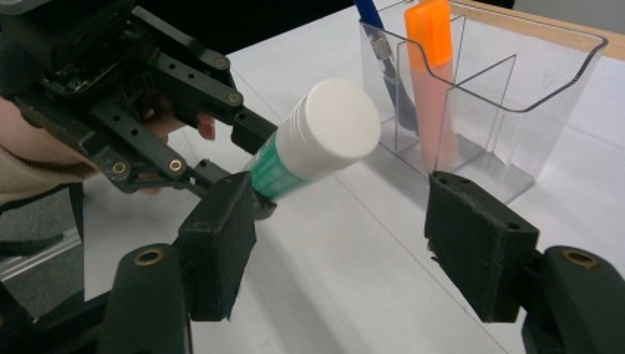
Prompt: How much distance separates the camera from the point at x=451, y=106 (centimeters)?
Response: about 18.2 centimetres

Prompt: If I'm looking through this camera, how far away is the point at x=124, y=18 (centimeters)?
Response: about 14.9 centimetres

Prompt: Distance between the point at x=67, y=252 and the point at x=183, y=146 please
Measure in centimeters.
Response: about 107.3 centimetres

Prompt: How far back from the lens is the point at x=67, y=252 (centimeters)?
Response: about 108.2 centimetres

